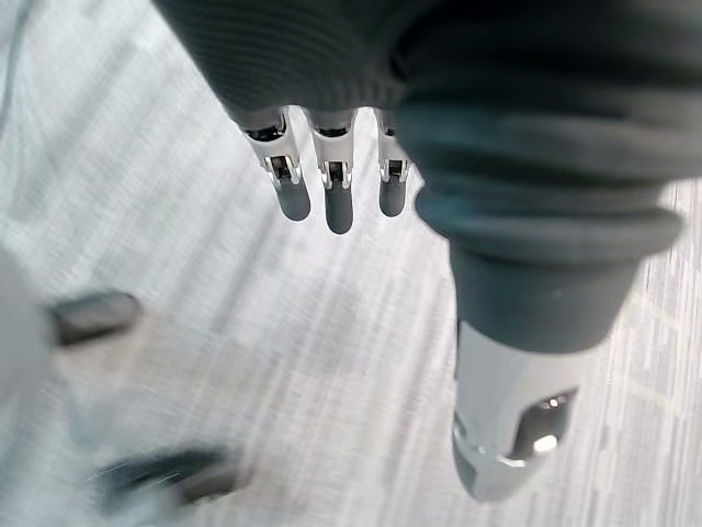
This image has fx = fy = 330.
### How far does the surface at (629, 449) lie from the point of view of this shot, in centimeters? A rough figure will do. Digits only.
102

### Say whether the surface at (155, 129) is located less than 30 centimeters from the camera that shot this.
no

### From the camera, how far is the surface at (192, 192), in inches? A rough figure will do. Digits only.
21

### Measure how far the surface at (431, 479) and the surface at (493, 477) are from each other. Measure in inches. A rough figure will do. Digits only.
28

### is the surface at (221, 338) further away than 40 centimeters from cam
yes

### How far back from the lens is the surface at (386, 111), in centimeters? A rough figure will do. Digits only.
7

